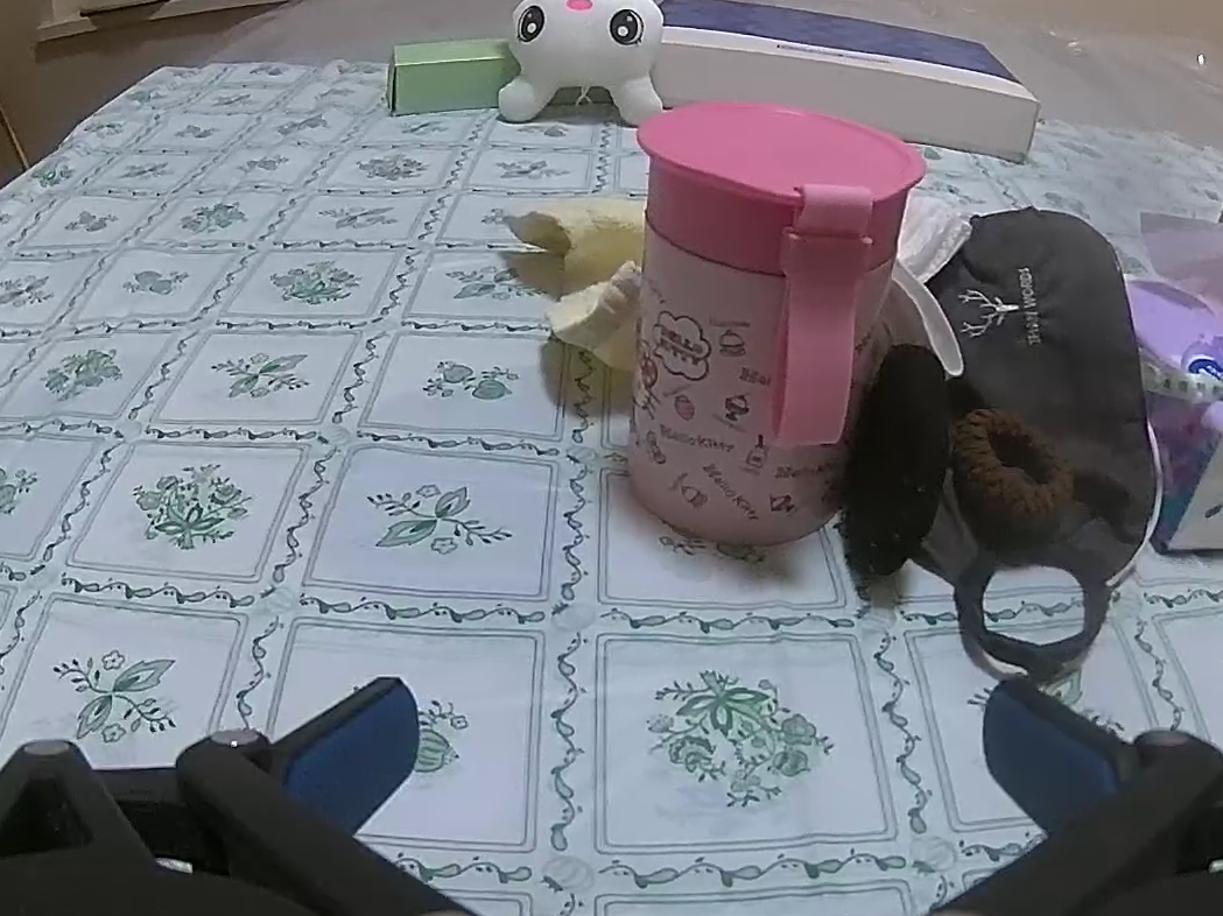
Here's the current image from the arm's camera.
**Question:** Would rotating the camera to the right push the black scrunchie further from the centre of view?
**Answer:** no

**Question:** In a horizontally flipped copy of this image, which side of the dark sleep mask would the pink lidded cup be on, left or right?
**Answer:** right

**Question:** If the image were rotated 90 degrees counterclockwise, would the pink lidded cup be above or below the dark sleep mask?
**Answer:** below

**Question:** In a NumPy image array indexed as img[row, col] with row 0 at the top, is the row index of the black scrunchie larger than that of the pink lidded cup?
**Answer:** yes

